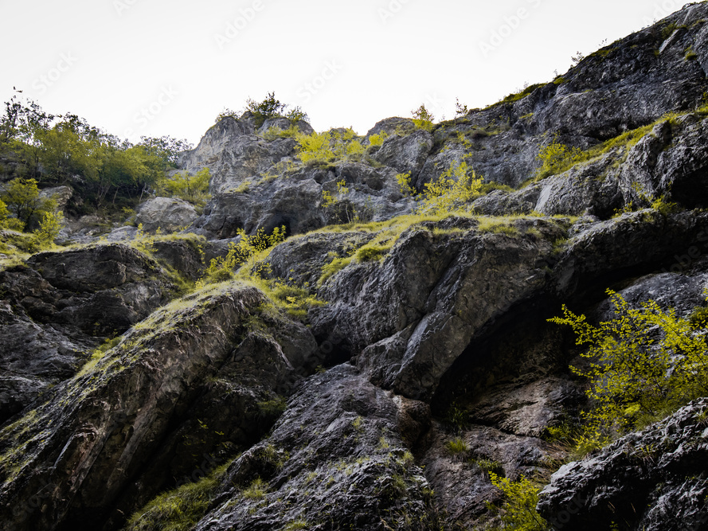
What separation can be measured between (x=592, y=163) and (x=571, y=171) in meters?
0.72

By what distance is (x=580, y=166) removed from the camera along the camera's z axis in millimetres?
14795

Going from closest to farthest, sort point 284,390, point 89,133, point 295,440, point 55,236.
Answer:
1. point 295,440
2. point 284,390
3. point 55,236
4. point 89,133

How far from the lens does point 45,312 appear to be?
13404 millimetres

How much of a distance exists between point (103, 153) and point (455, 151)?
3043cm

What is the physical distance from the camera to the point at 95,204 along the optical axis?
104 feet

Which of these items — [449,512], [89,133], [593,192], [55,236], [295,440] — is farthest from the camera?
[89,133]

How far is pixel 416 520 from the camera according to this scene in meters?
6.68

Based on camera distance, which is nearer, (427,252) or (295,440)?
(295,440)

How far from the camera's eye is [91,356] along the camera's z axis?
1274 cm

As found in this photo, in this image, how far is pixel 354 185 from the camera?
24.2m

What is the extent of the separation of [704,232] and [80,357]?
18826 mm

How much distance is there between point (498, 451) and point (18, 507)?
1000cm

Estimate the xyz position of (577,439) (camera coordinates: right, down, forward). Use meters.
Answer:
(4.41, 3.45, 7.57)

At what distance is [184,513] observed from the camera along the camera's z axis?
8015 mm

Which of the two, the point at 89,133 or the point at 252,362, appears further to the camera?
the point at 89,133

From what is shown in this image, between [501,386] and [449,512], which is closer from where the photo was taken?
[449,512]

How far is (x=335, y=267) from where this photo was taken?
15.7 metres

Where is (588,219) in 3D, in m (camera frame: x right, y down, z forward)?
(7.47, -1.48, 12.26)

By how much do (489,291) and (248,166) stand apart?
1114 inches

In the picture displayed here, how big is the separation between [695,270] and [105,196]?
130 ft

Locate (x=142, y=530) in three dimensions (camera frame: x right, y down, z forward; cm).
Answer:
(-446, 559, 777)

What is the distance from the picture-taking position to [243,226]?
81.9ft
